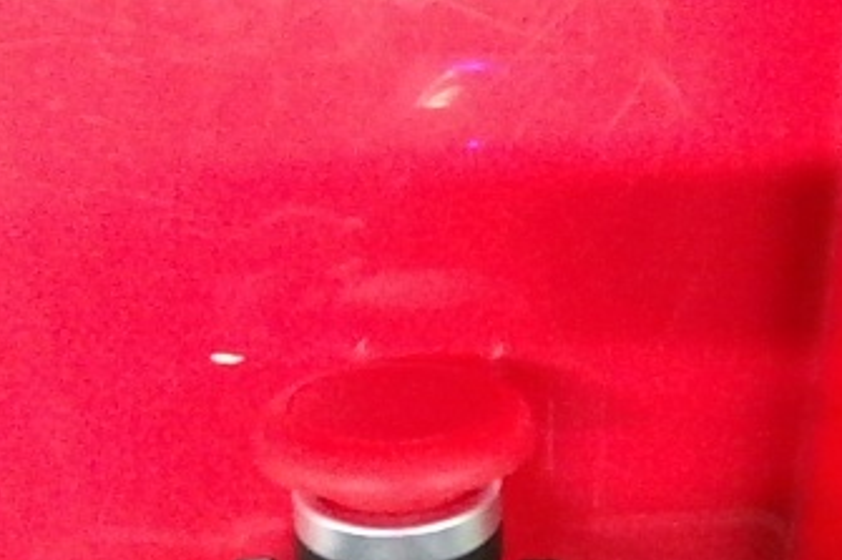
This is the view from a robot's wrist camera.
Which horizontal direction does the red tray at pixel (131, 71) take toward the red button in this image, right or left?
right
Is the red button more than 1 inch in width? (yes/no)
yes
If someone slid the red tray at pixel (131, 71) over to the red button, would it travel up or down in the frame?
down
